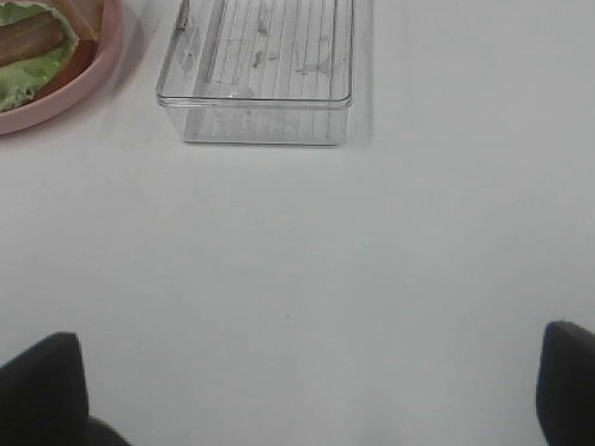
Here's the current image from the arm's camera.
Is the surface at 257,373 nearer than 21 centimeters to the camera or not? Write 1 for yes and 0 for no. 0
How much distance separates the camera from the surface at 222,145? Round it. 43 centimeters
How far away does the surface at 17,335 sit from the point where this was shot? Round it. 36 centimeters
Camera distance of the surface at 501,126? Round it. 43 centimeters
